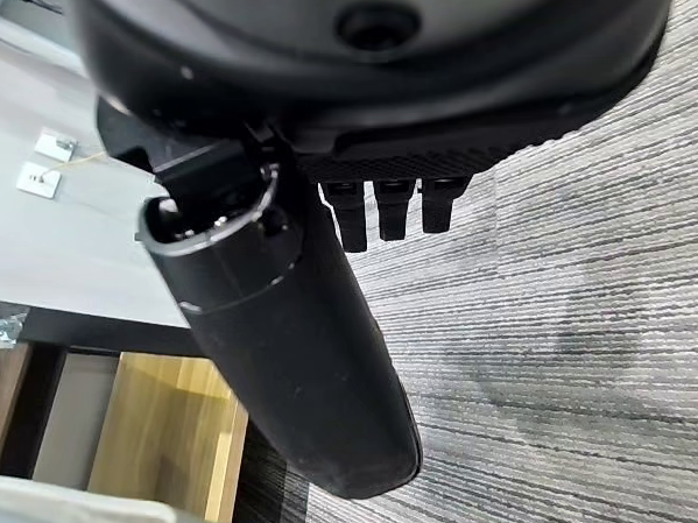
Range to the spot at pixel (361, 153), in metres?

0.062 metres

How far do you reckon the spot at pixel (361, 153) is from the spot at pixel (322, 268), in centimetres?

2.6 centimetres

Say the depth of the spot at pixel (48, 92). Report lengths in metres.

1.007 metres

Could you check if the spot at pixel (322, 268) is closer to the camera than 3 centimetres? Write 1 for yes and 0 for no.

0

